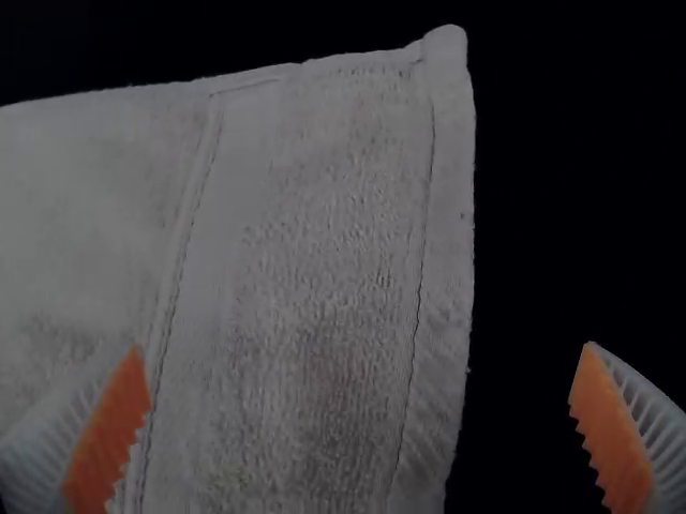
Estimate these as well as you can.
From the viewpoint of this photo, the spot at (306, 497) is 13.8 cm away.
A string stretched from the spot at (230, 73) to the spot at (276, 326) would measure 9.5 cm.
The spot at (189, 168) and the spot at (84, 251) are 4.8 cm apart.
Judging by eye, the spot at (230, 73) is 19.5 cm from the camera.
The camera depth at the spot at (84, 251) is 18.5 cm.
The spot at (276, 326) appears at a camera distance of 15.6 cm.
The estimated depth of the spot at (44, 313) from the camera is 18.2 cm.
The Euclidean distance from the spot at (44, 313) to the spot at (306, 497) measures 11.4 cm.
